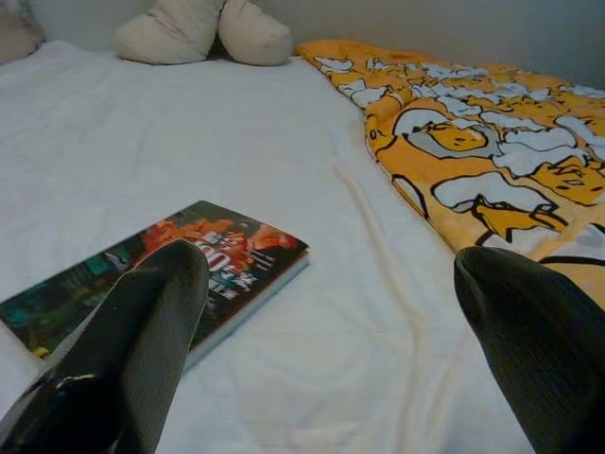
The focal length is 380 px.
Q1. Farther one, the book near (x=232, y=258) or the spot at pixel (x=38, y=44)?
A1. The spot at pixel (x=38, y=44).

